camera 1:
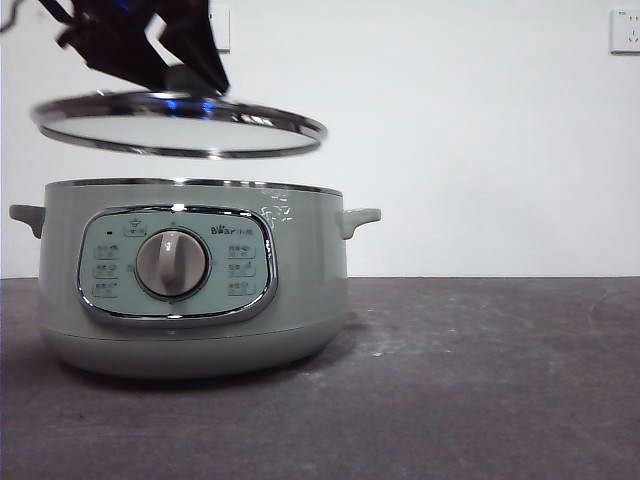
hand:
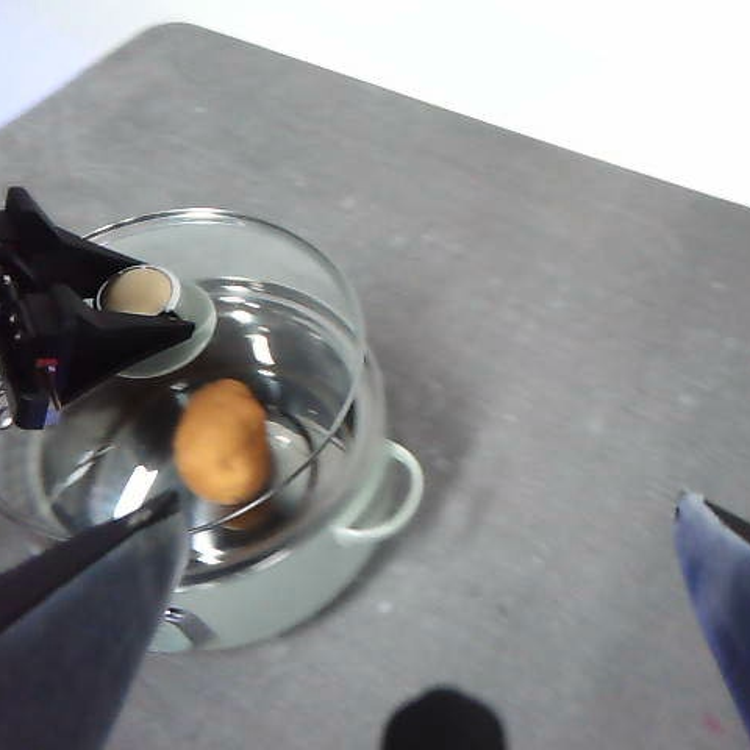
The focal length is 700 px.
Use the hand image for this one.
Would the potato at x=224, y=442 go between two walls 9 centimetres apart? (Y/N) Y
